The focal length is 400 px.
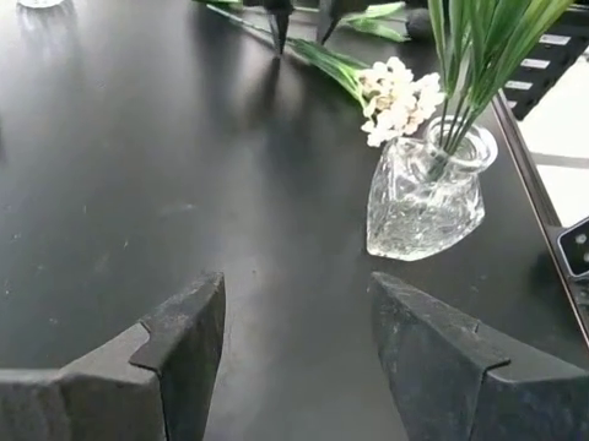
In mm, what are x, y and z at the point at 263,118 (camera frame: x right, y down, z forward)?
(-34, -109, 424)

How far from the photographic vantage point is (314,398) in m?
0.284

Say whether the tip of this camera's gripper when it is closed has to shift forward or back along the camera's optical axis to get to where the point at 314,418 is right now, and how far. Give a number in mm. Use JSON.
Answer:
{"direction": "forward", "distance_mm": 167}

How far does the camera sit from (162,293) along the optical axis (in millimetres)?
305

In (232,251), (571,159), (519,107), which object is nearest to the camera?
(232,251)

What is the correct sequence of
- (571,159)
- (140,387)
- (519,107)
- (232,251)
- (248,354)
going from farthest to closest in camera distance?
(571,159) → (519,107) → (232,251) → (248,354) → (140,387)

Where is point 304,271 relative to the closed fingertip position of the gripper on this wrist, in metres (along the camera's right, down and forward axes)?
(0.006, 0.023, 0.226)

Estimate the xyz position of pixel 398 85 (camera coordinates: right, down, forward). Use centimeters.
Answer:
(10.9, -14.4, 43.0)

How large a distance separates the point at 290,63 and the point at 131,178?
24.3cm

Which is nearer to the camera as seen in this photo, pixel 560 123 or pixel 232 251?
pixel 232 251

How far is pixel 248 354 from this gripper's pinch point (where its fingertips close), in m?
0.202

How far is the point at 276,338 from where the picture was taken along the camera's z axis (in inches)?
11.90

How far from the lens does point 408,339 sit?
84 mm

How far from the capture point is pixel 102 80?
416 mm

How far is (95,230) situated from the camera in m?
0.323

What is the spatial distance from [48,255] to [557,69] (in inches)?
31.24

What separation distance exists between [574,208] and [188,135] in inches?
71.19

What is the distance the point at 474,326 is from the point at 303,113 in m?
0.388

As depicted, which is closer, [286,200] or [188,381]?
[188,381]

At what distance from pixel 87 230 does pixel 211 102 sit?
19.1cm

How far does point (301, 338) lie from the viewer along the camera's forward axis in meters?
0.306

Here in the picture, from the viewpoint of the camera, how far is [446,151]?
273 mm

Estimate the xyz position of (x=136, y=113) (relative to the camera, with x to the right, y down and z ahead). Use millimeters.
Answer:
(-163, -111, 399)

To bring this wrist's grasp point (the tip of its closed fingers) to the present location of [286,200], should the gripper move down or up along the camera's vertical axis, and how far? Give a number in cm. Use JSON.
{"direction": "up", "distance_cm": 3.9}

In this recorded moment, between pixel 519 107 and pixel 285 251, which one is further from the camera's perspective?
pixel 519 107

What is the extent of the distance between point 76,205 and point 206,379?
0.305m

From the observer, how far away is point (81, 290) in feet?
0.965
